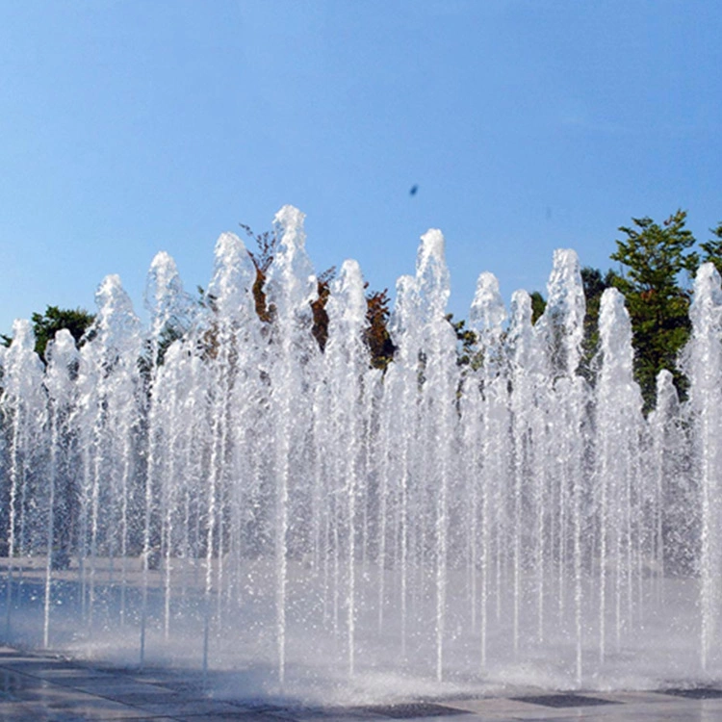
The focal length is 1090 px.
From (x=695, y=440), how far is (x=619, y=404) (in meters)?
5.85

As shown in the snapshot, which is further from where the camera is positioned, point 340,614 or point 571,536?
point 571,536

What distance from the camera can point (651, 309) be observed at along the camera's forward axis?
30.0 meters

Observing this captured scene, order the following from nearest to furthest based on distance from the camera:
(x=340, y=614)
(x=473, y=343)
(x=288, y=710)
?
(x=288, y=710) → (x=340, y=614) → (x=473, y=343)

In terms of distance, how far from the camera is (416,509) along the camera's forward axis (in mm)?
22422

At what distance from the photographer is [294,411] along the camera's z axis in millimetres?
23625

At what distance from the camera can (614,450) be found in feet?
65.3

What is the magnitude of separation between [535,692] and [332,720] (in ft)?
6.96

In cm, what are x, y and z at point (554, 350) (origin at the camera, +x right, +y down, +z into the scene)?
(277, -14, 1552)

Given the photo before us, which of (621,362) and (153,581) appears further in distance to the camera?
(153,581)

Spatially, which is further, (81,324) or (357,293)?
(81,324)

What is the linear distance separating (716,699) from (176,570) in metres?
16.1

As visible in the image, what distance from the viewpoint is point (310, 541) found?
2347 centimetres

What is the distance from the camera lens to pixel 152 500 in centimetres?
2659

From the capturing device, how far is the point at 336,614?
45.5 ft

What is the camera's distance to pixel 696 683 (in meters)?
8.93

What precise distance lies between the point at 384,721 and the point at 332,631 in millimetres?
5639

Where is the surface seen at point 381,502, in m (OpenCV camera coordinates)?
(0.41, 2.76, 21.30)

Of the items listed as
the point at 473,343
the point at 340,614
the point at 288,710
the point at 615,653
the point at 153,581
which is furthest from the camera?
the point at 473,343

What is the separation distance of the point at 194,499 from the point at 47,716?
18.1 meters

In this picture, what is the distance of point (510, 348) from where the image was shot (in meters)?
19.2

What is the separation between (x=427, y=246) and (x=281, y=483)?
382cm

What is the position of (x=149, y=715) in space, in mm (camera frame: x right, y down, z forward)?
(-1288, 2163, 6629)
